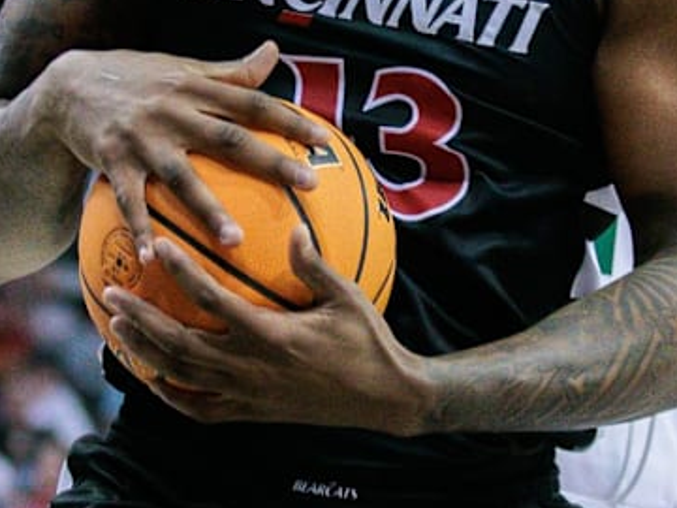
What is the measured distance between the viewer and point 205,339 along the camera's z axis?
201cm

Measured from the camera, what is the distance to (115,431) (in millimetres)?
2553

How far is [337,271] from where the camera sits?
206cm

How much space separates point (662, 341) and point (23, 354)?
388 inches

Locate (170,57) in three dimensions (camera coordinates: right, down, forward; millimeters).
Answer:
(-194, -227, 2198)

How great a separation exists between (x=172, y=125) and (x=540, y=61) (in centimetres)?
59

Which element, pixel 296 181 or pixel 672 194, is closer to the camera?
pixel 296 181

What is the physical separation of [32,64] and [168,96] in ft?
2.12

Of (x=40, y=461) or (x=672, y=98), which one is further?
(x=40, y=461)

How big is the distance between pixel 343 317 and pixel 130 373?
555 millimetres

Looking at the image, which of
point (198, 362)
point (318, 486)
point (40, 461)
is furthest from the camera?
point (40, 461)

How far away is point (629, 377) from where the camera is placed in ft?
7.64

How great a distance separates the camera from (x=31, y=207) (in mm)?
2557

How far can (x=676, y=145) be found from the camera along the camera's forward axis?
2450 mm

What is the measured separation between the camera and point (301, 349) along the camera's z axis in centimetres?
199

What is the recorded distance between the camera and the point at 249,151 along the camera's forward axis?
203cm

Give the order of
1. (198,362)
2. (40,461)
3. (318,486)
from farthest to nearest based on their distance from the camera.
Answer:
1. (40,461)
2. (318,486)
3. (198,362)

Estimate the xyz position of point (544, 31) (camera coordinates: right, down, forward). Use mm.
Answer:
(265, -286, 2441)

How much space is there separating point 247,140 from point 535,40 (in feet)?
1.82

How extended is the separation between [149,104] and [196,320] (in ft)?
0.82

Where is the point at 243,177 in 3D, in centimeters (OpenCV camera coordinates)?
(-10, -8, 206)

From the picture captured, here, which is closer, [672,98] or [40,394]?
[672,98]

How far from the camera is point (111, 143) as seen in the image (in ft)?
6.93
